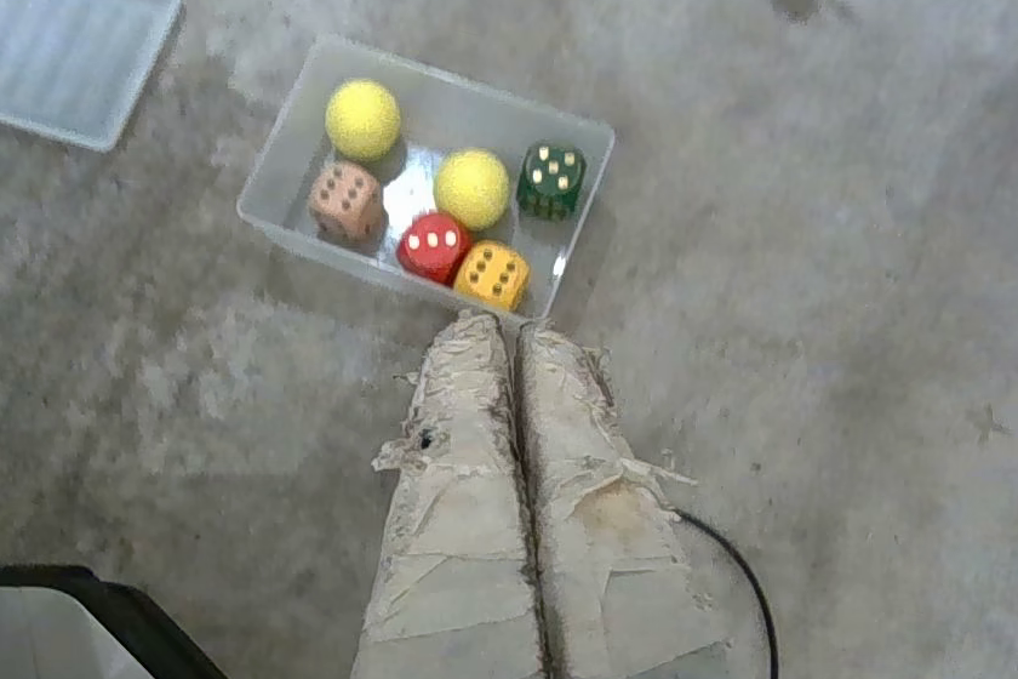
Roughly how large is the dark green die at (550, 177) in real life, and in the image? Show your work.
Real size ≈ 5.9 cm
Edges: (542, 218), (558, 146)
Size in pixels = √((558 − 542)² + (218 − 146)²) = 74 px
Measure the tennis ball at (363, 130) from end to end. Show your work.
Real size ≈ 6.6 cm
Edges: (363, 79), (363, 160)
Size in pixels = 160 − 79 = 81 px
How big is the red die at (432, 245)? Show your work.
Real size ≈ 5.2 cm
Edges: (418, 273), (448, 216)
Size in pixels = √((448 − 418)² + (273 − 216)²) = 64 px
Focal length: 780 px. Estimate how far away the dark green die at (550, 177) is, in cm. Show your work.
Depth = focal length × real size / size in pixels = 780 × 5.9 / 74 = 62.2 cm
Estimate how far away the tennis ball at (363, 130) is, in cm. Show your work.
Depth = focal length × real size / size in pixels = 780 × 6.6 / 81 = 63.6 cm
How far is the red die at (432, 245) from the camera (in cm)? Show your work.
Depth = focal length × real size / size in pixels = 780 × 5.2 / 64 = 63.4 cm
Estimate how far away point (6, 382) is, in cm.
67.0
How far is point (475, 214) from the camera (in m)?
0.632
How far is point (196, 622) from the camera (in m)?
0.620
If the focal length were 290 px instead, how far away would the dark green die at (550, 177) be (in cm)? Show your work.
Depth = focal length × real size / size in pixels = 290 × 5.9 / 74 = 23.1 cm
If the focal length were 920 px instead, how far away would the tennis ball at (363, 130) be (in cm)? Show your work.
Depth = focal length × real size / size in pixels = 920 × 6.6 / 81 = 75.0 cm
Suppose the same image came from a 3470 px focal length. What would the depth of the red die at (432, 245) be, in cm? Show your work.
Depth = focal length × real size / size in pixels = 3470 × 5.2 / 64 = 281.9 cm
